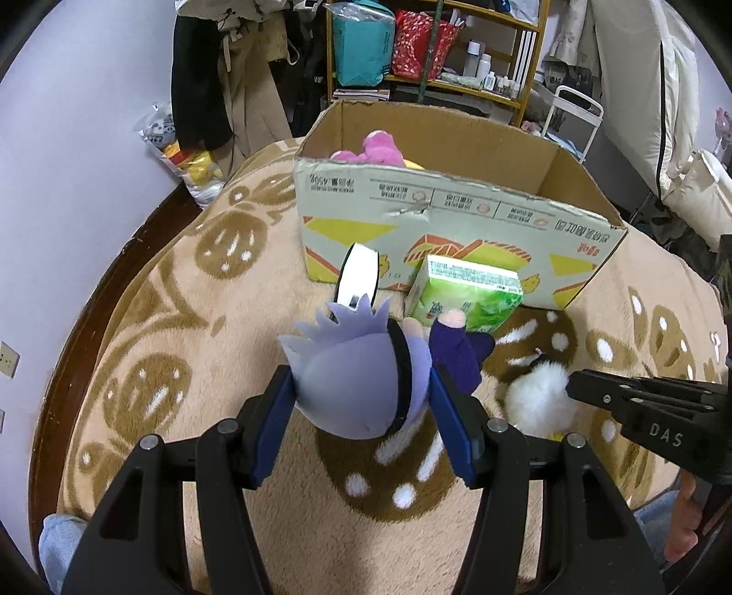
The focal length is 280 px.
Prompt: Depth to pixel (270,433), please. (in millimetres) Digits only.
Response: 78

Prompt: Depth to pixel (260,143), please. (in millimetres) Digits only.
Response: 865

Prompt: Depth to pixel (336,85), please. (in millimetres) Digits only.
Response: 758

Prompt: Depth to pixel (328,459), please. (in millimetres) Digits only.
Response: 162

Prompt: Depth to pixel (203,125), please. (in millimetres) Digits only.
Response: 655

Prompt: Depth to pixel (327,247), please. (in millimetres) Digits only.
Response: 196

